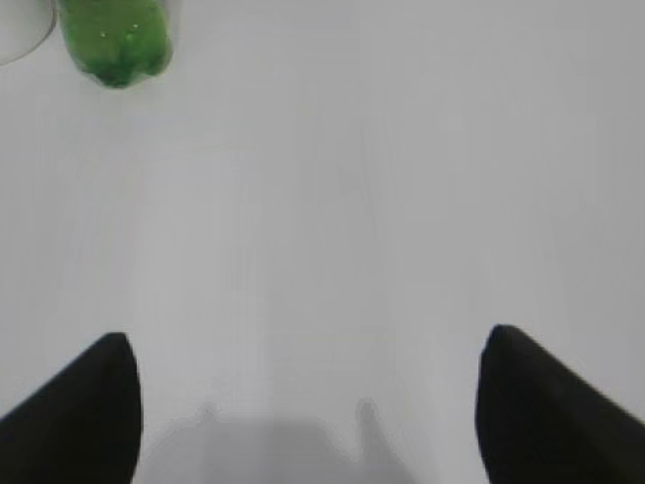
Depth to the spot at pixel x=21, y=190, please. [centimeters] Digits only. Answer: 33.5
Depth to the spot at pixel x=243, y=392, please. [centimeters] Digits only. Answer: 27.8
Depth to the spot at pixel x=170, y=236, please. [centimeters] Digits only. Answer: 32.0
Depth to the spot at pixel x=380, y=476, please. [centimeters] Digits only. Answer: 25.9
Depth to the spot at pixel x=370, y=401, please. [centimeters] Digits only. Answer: 27.5
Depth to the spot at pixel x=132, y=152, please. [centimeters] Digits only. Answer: 35.0
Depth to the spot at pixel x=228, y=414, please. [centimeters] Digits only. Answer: 27.3
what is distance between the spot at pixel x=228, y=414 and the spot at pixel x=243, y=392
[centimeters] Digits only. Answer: 1.1
